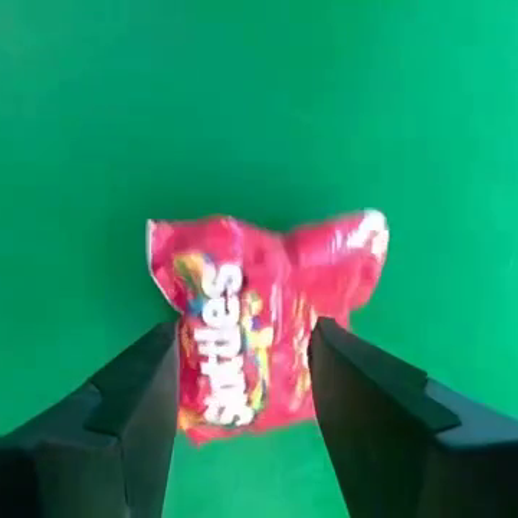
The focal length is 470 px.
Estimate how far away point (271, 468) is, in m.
0.16
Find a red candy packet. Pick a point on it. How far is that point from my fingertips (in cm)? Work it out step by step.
Where the fingertips would meet: pixel (251, 338), depth ≈ 10.9 cm
Red candy packet: pixel (249, 281), depth ≈ 11.4 cm
Ahead = object depth − fingertip depth = 11.4 − 10.9 = 0.5 cm
Right of the fingertips ≈ 0.0 cm
Down from the fingertips ≈ -1.3 cm
Total distance = √(ahead² + right² + down²) = √(0.5² + 0.0² + (-1.3)²) = 1.4 cm
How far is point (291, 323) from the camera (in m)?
0.12
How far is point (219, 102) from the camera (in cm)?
13.8
